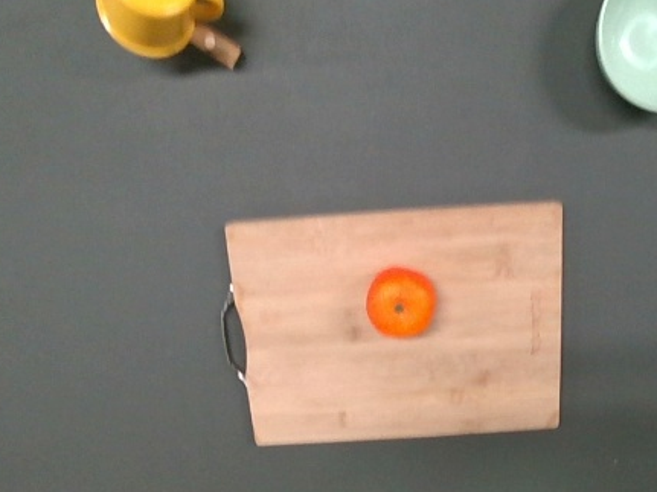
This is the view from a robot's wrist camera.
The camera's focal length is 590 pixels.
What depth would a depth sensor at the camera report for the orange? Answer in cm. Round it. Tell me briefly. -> 54 centimeters from the camera.
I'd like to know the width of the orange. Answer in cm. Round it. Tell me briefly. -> Best guess: 6 centimeters.
